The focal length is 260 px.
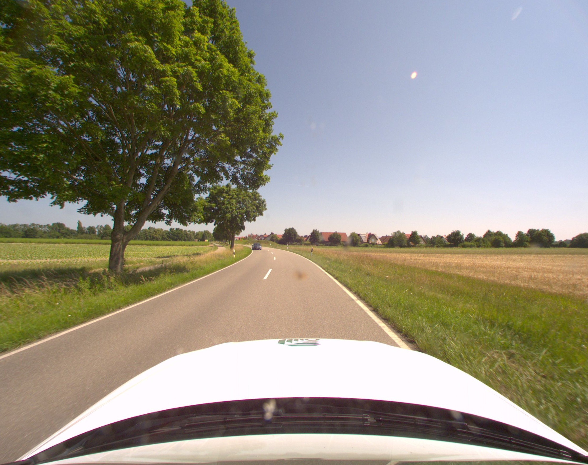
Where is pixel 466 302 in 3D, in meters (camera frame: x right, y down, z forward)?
(4.59, 1.83, 6.74)

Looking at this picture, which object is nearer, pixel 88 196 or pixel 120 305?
pixel 120 305

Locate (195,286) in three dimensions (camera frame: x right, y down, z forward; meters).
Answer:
(-3.57, 1.93, 9.23)

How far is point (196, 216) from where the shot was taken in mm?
16744

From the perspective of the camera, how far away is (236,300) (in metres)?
6.74

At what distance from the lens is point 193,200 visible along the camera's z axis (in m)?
15.3

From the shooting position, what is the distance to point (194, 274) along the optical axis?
11.6 m

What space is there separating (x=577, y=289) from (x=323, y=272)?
32.8 ft

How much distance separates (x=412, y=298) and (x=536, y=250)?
72.5 metres

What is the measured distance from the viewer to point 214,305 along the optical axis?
6259mm

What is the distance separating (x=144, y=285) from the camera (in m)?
8.71

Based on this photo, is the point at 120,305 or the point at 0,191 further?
the point at 0,191

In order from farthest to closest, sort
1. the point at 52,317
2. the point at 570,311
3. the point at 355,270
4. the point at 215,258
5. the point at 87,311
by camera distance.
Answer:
the point at 215,258 > the point at 355,270 > the point at 570,311 > the point at 87,311 > the point at 52,317

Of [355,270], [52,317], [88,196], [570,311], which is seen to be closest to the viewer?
[52,317]

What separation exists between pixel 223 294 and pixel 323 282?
12.3ft

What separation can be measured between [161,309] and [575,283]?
57.3 ft

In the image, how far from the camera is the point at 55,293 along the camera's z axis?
24.8 ft

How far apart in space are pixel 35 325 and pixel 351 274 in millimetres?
9300

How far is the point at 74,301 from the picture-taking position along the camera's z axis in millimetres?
6903

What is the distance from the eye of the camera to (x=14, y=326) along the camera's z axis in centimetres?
453

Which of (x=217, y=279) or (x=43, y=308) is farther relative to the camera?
(x=217, y=279)

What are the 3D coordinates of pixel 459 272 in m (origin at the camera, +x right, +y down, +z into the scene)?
(10.09, 2.41, 15.52)

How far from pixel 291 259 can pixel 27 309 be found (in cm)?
1762
